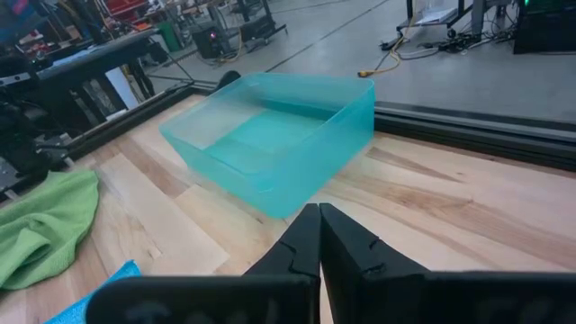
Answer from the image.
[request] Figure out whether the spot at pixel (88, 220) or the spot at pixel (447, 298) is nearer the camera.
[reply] The spot at pixel (447, 298)
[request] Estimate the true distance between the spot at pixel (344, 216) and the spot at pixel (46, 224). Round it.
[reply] 48 cm
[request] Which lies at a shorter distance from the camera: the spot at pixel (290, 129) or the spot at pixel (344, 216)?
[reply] The spot at pixel (344, 216)
